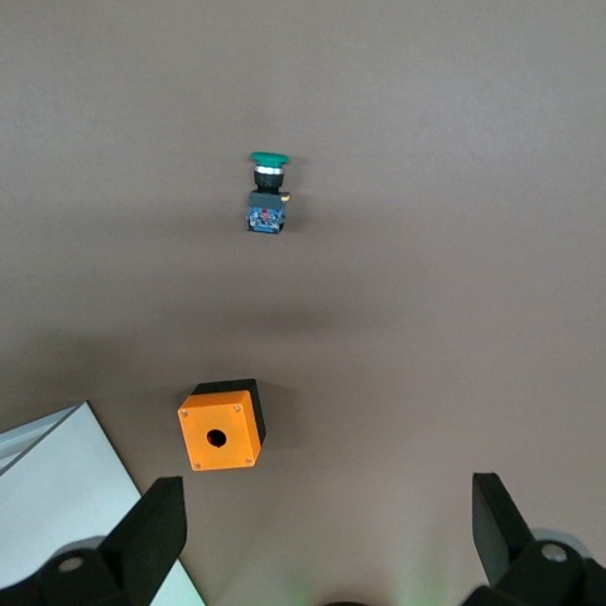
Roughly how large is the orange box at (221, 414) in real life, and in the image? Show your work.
Physical size ~ 9.7 cm
Endpoints: (218, 381), (226, 467)
Size in pixels = sqrt((226 - 218)**2 + (467 - 381)**2) = 86 px
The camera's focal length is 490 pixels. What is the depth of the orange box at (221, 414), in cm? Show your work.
Depth = focal length * physical size / size in pixels = 490 * 9.7 / 86 = 55.3 cm
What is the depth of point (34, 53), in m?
0.480
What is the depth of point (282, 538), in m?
0.645
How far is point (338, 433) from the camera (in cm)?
59.5
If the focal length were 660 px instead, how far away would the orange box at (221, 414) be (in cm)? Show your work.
Depth = focal length * physical size / size in pixels = 660 * 9.7 / 86 = 74.4 cm
